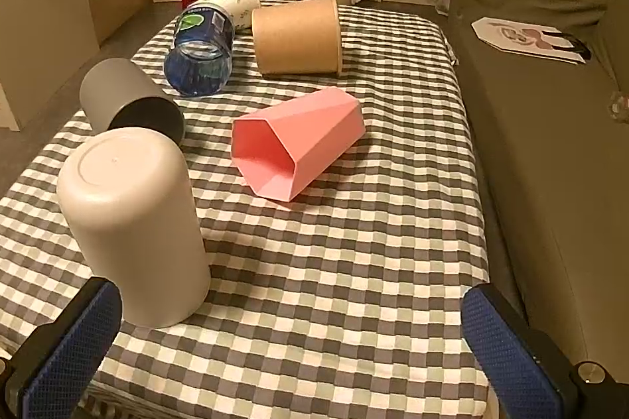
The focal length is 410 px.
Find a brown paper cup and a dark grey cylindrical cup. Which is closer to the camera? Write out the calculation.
Brown paper cup: at (298, 37), depth: about 39.4 cm
Dark grey cylindrical cup: at (118, 94), depth: about 29.4 cm
Comparison: 29.4 < 39.4
Closer: dark grey cylindrical cup
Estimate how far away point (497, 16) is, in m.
1.10
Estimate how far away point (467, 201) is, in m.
0.30
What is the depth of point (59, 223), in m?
0.28
